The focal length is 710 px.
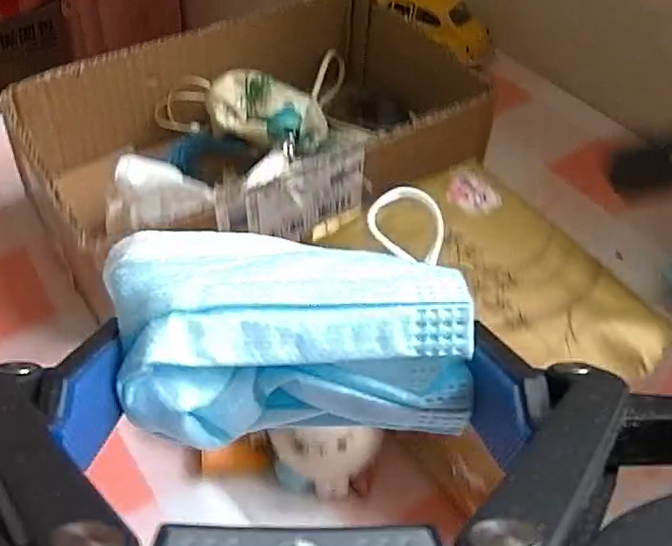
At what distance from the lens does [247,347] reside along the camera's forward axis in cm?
12.2

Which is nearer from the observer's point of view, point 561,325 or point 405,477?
point 561,325

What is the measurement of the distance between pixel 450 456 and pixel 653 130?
0.954ft

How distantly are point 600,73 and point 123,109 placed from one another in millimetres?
311

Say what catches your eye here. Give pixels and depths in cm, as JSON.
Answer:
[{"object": "folded face mask", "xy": [292, 333], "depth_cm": 12.2}]

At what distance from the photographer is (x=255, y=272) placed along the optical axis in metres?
0.130

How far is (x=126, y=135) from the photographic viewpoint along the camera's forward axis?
39.1 cm

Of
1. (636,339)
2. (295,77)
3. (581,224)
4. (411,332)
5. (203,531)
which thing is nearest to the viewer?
(203,531)

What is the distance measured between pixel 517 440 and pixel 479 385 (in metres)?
0.020

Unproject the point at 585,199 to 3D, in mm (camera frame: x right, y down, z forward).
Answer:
(145, -39, 392)

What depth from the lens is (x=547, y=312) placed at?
25.9 centimetres

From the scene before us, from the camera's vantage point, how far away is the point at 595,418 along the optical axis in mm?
89

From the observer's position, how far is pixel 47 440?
0.082 m

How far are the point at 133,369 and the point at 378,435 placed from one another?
0.507ft

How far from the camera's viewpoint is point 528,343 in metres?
0.249

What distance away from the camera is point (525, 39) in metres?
0.484

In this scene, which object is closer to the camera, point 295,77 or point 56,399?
point 56,399

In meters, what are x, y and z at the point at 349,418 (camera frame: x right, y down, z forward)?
(0.003, 0.027, 0.130)
